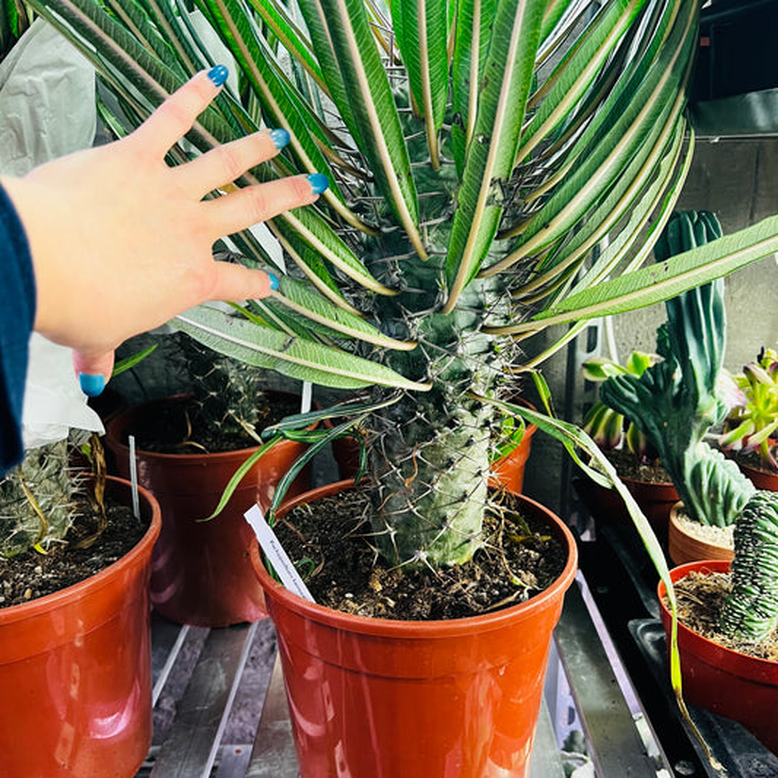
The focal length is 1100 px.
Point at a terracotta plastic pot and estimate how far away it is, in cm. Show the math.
Location: (196, 543)
Edges: (178, 397), (225, 625)
Size in the image = sqrt((225 - 178)^2 + (625 - 397)^2) = 233 px
Real size: about 23.4 cm
Depth = focal length * real size / size in the image = 1100 * 23.4 / 233 = 110.5 cm
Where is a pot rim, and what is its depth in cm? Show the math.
Location: (419, 625)
Edges: (264, 590), (568, 587)
Size in the image = sqrt((568 - 264)^2 + (590 - 587)^2) = 304 px
Real size: about 20.5 cm
Depth = focal length * real size / size in the image = 1100 * 20.5 / 304 = 74.2 cm
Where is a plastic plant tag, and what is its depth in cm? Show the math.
Location: (276, 553)
Edges: (248, 510), (310, 602)
Size in the image = sqrt((310 - 248)^2 + (602 - 510)^2) = 111 px
Real size: about 7.9 cm
Depth = focal length * real size / size in the image = 1100 * 7.9 / 111 = 78.3 cm
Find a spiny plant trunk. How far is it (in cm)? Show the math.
Location: (437, 428)
Edges: (419, 565), (440, 267)
Size in the image = sqrt((440 - 419)^2 + (565 - 267)^2) = 299 px
Real size: about 21.7 cm
Depth = focal length * real size / size in the image = 1100 * 21.7 / 299 = 79.8 cm
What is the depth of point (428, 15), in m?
0.640
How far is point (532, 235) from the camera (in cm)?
74.2
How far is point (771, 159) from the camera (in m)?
1.141
